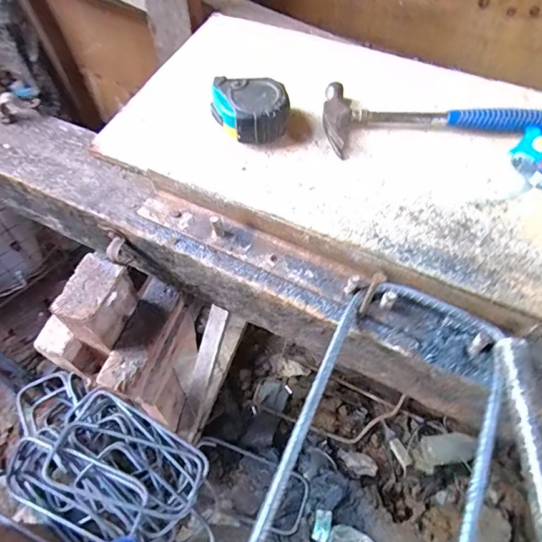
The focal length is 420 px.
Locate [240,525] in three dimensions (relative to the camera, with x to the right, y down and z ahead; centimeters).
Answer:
(-7.2, 60.1, 99.5)

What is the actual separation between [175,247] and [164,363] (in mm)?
199

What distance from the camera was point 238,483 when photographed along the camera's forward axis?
3.380 ft

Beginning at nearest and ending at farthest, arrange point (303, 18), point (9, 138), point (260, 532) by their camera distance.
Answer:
point (260, 532), point (9, 138), point (303, 18)

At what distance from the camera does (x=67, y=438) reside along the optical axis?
3.116 feet

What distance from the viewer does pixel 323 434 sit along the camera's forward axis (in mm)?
1157

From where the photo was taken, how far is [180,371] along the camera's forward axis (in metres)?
1.15

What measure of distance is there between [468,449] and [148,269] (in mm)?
965

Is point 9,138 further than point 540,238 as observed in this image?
Yes

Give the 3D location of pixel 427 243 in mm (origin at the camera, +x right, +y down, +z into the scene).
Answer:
(151, -27, 407)

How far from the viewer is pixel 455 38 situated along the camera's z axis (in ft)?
2.21

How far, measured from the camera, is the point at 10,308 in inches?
46.58

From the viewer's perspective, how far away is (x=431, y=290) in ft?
1.20

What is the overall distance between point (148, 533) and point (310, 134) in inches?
33.75

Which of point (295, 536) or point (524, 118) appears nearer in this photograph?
point (524, 118)

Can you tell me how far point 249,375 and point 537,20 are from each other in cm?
102.3

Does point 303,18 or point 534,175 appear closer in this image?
point 534,175

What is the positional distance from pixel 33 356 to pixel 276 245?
107.1cm

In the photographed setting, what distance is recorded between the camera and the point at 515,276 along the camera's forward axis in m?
0.39

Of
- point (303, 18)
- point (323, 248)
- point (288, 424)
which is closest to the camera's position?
point (323, 248)

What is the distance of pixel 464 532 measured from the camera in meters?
0.29

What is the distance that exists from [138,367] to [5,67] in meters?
1.40

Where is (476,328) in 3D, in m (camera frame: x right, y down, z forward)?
(0.171, 0.048, 0.350)
